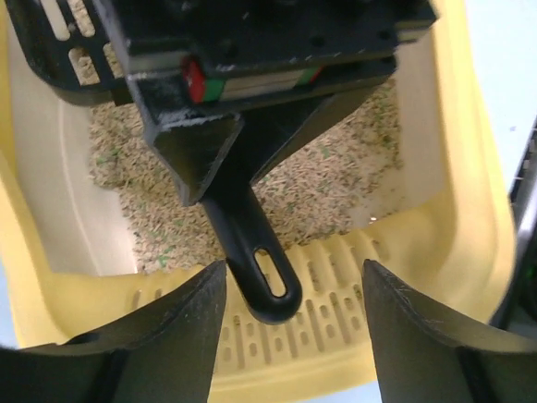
To bring the tool in line with the litter box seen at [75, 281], nudge it left.
Aligning the TCP with the handle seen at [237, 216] requires a shift to the left.
The handle appears at a camera distance of 14.0 cm.
